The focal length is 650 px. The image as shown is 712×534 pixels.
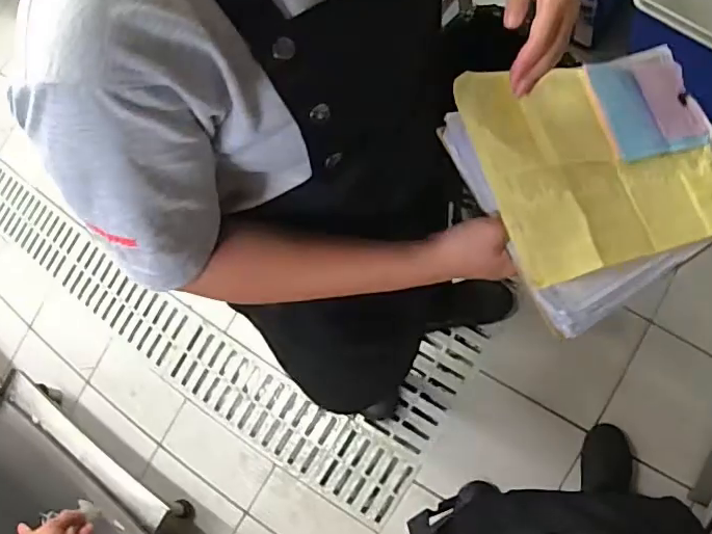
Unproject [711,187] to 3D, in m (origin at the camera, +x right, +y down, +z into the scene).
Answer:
(0.393, -0.091, 0.635)

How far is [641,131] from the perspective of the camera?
626 millimetres

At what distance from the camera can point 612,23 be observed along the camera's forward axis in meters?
1.490

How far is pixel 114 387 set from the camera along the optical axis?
171.4 centimetres

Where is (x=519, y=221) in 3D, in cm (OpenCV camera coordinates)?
(14.1, -4.0, 54.5)

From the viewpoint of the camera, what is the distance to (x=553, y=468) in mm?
1348

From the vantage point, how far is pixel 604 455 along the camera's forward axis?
1.334 m

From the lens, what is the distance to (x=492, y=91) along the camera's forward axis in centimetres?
58.0

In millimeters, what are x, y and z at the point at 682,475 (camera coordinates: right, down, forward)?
(718, 470, 1250)

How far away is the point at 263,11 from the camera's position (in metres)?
0.381

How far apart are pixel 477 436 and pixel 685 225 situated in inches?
37.46

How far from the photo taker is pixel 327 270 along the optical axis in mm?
553

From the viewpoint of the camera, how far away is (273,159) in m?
0.458
